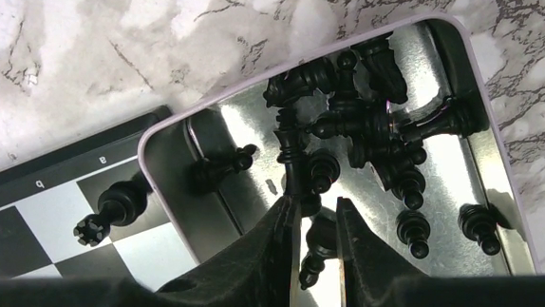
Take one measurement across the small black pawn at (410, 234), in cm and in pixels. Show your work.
Actual size: about 1.4 cm
Edges: (398, 234), (429, 234)
Size in pixels = 429 - 398 = 31 px
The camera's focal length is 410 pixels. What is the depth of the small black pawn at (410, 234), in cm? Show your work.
Distance from the camera = focal length * actual size / size in pixels = 410 * 1.4 / 31 = 18.5 cm
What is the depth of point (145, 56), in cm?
17.7
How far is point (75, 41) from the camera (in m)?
0.175
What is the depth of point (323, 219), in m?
0.189
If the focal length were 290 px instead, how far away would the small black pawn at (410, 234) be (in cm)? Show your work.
Distance from the camera = focal length * actual size / size in pixels = 290 * 1.4 / 31 = 13.1 cm
